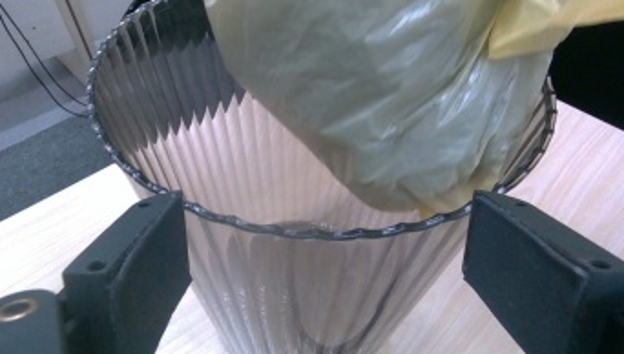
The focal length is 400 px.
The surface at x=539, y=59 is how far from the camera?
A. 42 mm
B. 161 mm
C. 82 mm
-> B
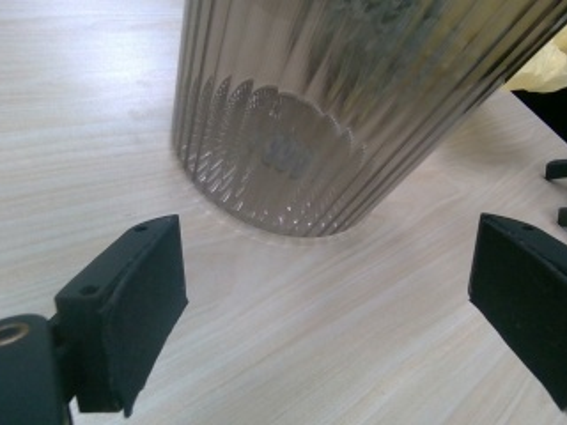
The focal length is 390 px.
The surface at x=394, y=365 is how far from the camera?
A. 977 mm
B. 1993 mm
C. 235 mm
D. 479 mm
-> C
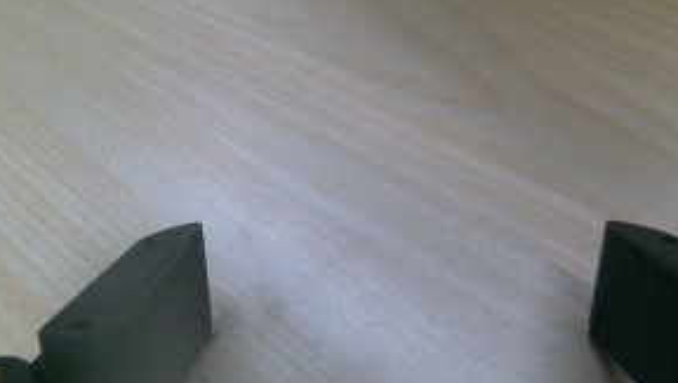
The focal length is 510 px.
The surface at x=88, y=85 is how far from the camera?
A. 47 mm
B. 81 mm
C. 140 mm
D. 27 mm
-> C
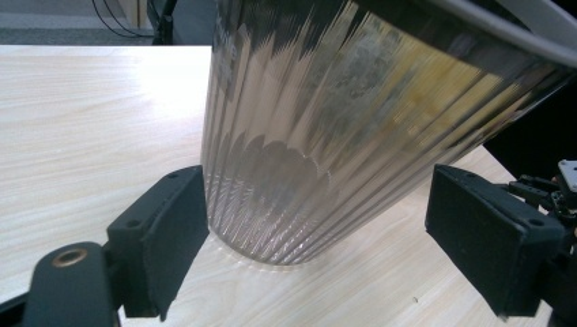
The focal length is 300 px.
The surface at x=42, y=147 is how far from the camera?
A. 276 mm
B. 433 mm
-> A
